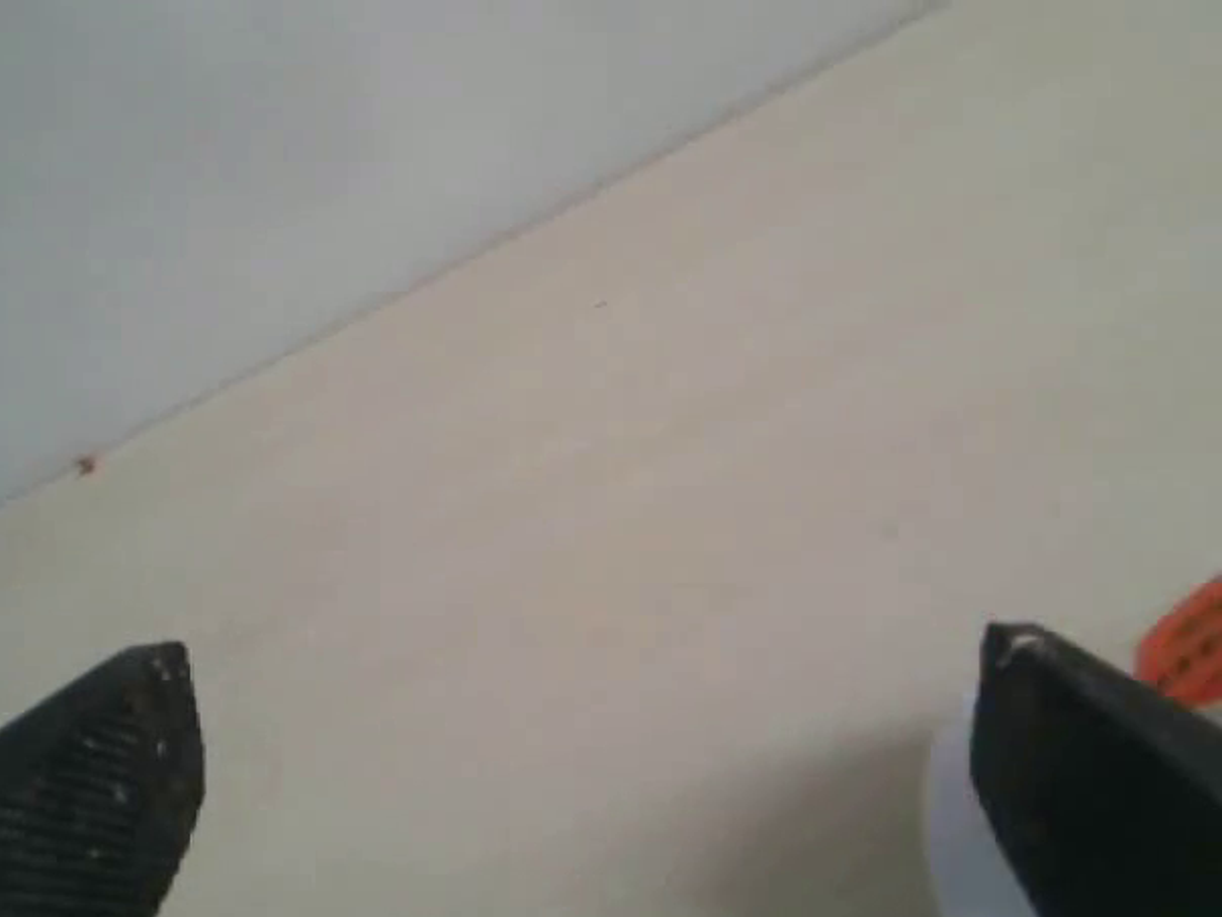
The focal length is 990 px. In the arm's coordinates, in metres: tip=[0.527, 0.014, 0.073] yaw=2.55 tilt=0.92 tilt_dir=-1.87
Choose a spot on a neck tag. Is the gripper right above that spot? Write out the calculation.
Neck tag: pixel (1192, 634)
Spot straight below the gripper: (766, 832)
Gap right in the image ≈ 0.086 m
Gap up in the image ≈ 0.032 m
Image right, in the arm's axes = (cos(yaw), sin(yaw)) = (cos(2.55), sin(2.55)) = (-0.830, 0.558)
Image up, in the arm's axes = (-sin(yaw), cos(yaw)) = (-0.558, -0.830)
Move = gap right * image right + gap up * image up = 0.086 * (-0.830, 0.558) + 0.032 * (-0.558, -0.830) = (-0.089, 0.021) m
Target = tip + move = (0.527, 0.014) + (-0.089, 0.021) = (0.438, 0.035) m
Length of the move = sqrt((-0.089)^2 + 0.021^2) = 0.091 m
Lined up (within 0.02 m)? 0.091 >= 0.02, so no
